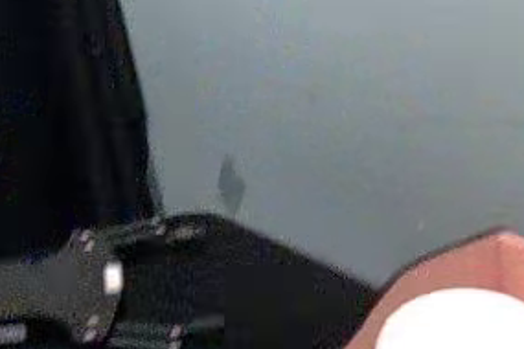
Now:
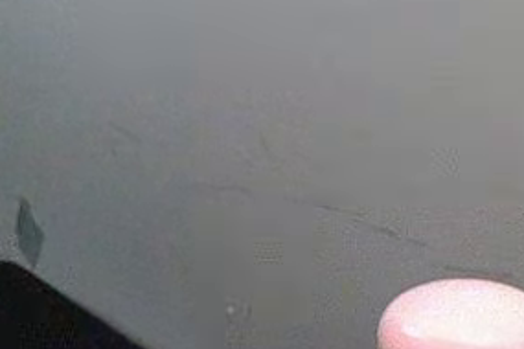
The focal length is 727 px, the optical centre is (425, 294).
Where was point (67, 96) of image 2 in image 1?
[273, 62]
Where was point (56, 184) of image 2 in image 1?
[258, 139]
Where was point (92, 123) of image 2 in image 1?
[297, 82]
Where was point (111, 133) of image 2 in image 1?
[314, 88]
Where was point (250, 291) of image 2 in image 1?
[441, 205]
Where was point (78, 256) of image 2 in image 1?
[276, 199]
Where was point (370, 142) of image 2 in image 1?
out of view
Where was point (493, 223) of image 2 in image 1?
out of view
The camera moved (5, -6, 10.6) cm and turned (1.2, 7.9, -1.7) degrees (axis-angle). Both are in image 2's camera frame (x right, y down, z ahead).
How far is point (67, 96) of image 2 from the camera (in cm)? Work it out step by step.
Match in image 1: (273, 62)
Lens distortion: small
Without the rotation = (273, 62) rotated by (-1.2, -7.9, 1.7) degrees = (173, 64)
Shift in x = 173 - 67 = 106 px
Pixels from centre = 173 - 425 = -252 px
Depth = (focal length * move right - pixels from centre * move ahead) / shift = (727 * 5 - (-252) * 10.6) / 106 = (3635 - (-2671.2)) / 106 = 6306.2 / 106 = 59.5 cm
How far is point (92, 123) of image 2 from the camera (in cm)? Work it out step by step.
Match in image 1: (297, 82)
Lens distortion: small
Without the rotation = (297, 82) rotated by (-1.2, -7.9, 1.7) degrees = (198, 86)
Shift in x = 198 - 92 = 106 px
Pixels from centre = 198 - 425 = -227 px
Depth = (focal length * move right - pixels from centre * move ahead) / shift = (727 * 5 - (-227) * 10.6) / 106 = (3635 - (-2406.2)) / 106 = 6041.2 / 106 = 57.0 cm
